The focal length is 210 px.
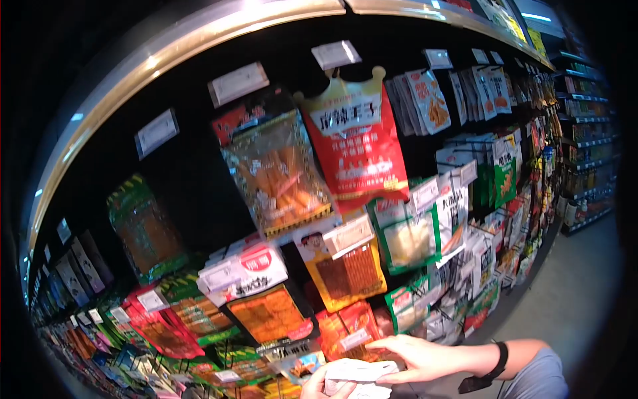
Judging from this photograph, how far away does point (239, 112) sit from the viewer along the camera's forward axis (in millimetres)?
288

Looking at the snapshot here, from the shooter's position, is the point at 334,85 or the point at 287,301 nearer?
the point at 334,85

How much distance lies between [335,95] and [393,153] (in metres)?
0.14

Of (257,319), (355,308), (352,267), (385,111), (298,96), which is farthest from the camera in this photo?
(355,308)

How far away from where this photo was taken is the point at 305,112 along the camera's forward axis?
1.144 feet

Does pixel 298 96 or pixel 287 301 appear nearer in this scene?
pixel 298 96

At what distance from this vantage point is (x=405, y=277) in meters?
0.55

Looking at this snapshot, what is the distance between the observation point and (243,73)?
220 mm

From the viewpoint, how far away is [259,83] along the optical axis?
0.754ft

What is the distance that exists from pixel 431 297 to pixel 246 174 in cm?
52.9

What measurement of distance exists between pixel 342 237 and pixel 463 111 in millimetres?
564

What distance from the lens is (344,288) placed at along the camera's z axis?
502mm

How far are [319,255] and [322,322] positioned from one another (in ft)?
0.84

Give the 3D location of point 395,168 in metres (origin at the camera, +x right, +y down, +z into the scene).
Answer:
(0.130, -0.059, 0.336)

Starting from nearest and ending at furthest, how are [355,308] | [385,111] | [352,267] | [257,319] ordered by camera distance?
[385,111], [257,319], [352,267], [355,308]

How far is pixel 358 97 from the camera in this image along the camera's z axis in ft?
1.02

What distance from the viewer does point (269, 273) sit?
0.38 metres

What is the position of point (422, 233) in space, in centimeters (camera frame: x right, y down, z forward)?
(25.3, 7.6, 46.4)

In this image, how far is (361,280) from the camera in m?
0.49

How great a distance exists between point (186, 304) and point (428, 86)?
77.9 centimetres

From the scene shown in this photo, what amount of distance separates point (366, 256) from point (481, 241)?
474 mm

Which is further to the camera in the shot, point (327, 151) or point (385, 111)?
point (327, 151)

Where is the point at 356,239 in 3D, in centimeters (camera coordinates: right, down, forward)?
(5.7, 6.1, 32.7)
